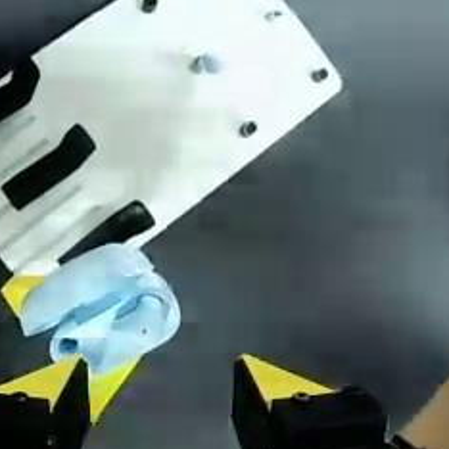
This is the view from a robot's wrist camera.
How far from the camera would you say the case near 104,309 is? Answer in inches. 5.3
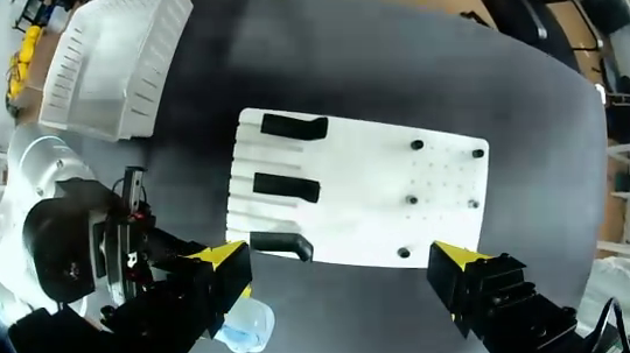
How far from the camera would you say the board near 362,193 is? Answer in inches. 10.2
